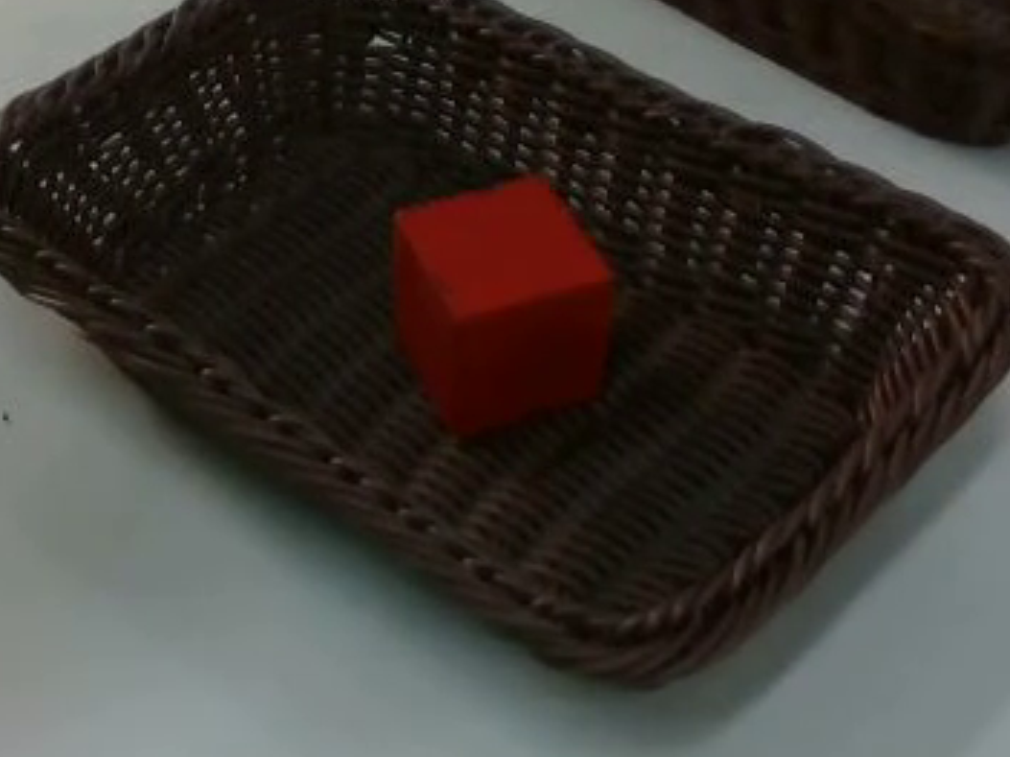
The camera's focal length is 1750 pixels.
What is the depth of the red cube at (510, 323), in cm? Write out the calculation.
Physical size ~ 6.8 cm
Opposite edges: (477, 191), (533, 415)
Size in the image = sqrt((533 - 477)**2 + (415 - 191)**2) = 231 px
Distance = focal length * physical size / size in the image = 1750 * 6.8 / 231 = 51.5 cm
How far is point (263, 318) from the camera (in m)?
0.565
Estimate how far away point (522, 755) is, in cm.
46.4
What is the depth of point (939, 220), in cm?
49.8
